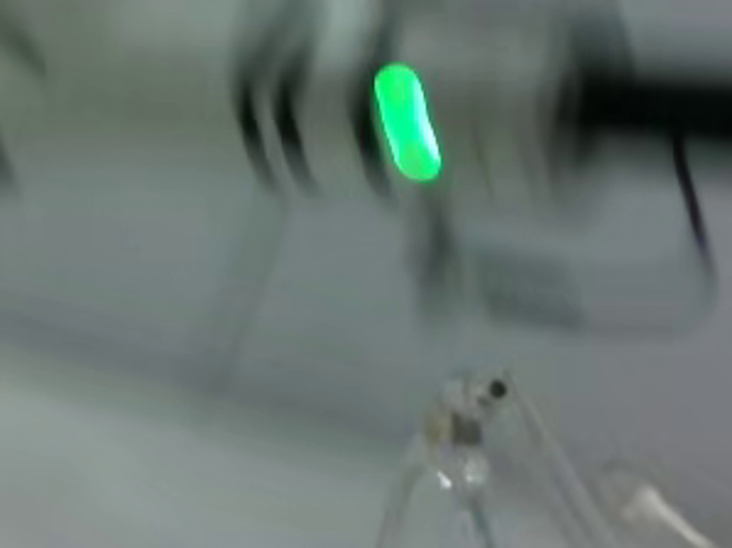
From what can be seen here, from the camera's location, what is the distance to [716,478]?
775 mm

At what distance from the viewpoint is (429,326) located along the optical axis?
72.5 centimetres

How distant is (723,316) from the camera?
74.6 centimetres

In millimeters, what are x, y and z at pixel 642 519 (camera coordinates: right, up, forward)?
(137, -123, 765)

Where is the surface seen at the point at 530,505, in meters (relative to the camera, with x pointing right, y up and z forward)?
(0.077, -0.109, 0.715)

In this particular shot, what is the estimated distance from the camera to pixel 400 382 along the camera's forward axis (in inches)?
28.84

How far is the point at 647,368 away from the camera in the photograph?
0.750 meters

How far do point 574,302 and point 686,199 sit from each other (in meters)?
0.071

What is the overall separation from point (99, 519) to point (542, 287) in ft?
0.923

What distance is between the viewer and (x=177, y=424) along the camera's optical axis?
644 millimetres

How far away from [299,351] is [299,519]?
0.440 feet

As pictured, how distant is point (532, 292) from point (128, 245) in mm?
196

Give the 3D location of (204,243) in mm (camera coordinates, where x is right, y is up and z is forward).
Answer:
(-76, 14, 692)

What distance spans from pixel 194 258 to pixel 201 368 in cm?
5.6

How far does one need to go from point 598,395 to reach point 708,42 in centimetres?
17.9

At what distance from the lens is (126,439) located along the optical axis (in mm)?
606

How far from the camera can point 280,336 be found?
0.714 meters

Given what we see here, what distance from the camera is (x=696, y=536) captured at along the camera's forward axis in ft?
2.555
